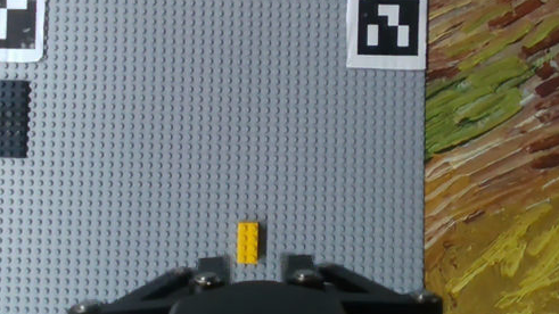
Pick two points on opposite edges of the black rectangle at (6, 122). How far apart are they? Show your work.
Real size ~ 6.2 cm
Edge pixels: (5, 157), (8, 81)
Apparent size = sqrt((8 - 5)**2 + (157 - 81)**2) = 76 px
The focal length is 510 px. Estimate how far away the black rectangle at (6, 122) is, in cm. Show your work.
Depth = focal length * real size / apparent size = 510 * 6.2 / 76 = 41.6 cm
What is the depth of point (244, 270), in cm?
41.8
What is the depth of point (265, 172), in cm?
42.2
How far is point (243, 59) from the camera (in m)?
0.425
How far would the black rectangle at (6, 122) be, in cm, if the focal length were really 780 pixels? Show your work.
Depth = focal length * real size / apparent size = 780 * 6.2 / 76 = 63.6 cm
